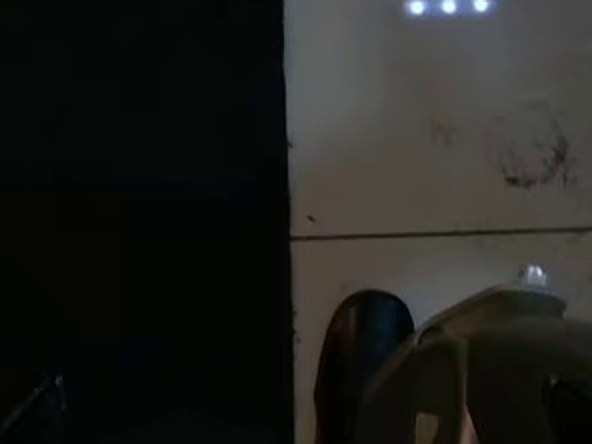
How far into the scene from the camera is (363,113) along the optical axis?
61.6 centimetres

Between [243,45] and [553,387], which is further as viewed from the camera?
[243,45]

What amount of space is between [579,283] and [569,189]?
7.3cm

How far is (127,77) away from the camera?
0.595 m

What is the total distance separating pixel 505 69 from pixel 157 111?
0.260 metres

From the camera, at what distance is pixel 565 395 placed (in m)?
0.104

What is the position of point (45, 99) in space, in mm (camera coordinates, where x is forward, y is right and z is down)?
(591, -184, -89)

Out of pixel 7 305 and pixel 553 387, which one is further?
pixel 7 305

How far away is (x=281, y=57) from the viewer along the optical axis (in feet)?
1.988

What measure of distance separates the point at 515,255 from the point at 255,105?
0.753 feet

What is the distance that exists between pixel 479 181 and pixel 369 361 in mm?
160

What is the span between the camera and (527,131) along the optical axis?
2.057ft

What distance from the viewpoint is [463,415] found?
0.987 ft

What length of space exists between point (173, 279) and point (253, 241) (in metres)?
0.067

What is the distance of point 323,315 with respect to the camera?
2.033 feet

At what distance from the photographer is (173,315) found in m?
0.607

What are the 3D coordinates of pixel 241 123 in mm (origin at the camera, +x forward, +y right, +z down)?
(606, -41, -72)

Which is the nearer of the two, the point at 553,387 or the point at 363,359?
the point at 553,387

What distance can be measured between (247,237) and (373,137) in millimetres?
120

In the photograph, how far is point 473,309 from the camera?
344mm

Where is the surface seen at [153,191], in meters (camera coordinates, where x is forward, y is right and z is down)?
(0.601, -0.107, -0.022)
